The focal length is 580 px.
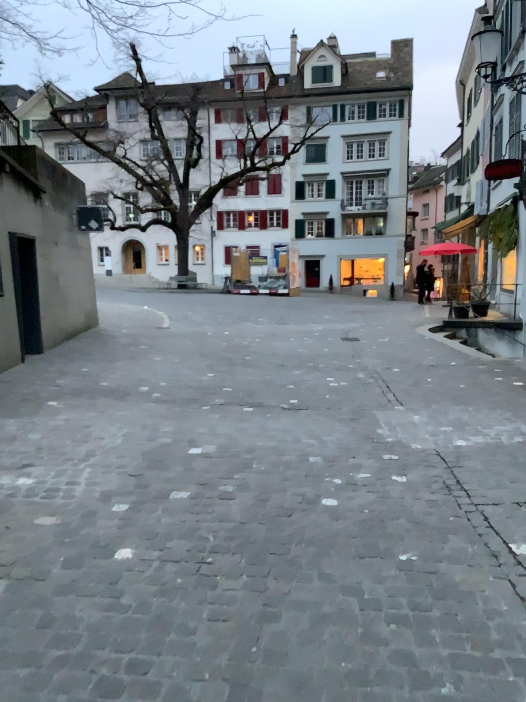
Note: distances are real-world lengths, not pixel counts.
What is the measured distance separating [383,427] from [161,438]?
187cm

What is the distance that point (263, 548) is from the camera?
280 cm

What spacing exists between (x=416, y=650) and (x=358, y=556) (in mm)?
680

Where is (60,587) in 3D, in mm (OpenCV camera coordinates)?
(-832, 1005, 2414)

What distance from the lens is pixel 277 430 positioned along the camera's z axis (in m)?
4.85

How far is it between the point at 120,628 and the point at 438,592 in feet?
4.22

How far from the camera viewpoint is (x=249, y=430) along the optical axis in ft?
15.9

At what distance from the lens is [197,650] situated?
6.70ft

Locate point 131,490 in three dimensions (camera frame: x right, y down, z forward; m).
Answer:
(-0.78, 0.88, 3.48)

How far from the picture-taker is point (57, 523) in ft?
9.88

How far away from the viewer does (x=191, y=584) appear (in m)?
2.46

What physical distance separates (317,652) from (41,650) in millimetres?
958

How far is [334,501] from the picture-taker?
3398mm

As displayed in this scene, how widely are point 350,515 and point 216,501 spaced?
30.0 inches

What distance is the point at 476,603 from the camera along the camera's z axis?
237 centimetres

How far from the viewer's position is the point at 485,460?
4.18 m

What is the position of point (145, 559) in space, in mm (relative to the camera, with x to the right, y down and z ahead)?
(-531, 982, 2660)
